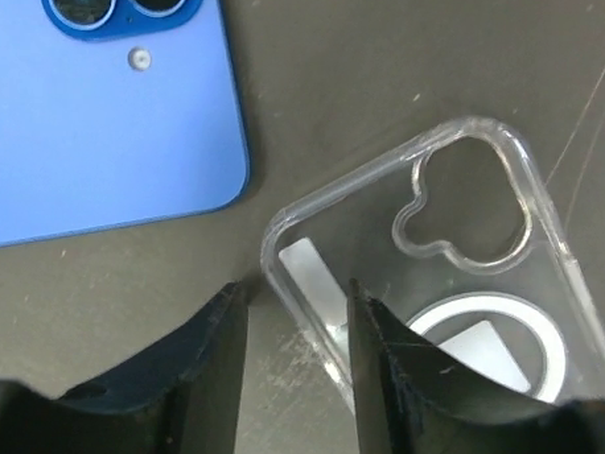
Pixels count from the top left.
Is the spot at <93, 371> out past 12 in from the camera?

no

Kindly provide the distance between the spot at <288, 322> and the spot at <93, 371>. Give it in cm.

6.4

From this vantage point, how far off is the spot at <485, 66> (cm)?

13.7

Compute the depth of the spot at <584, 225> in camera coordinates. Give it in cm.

15.1

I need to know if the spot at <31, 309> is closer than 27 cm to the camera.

yes

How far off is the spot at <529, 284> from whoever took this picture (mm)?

156

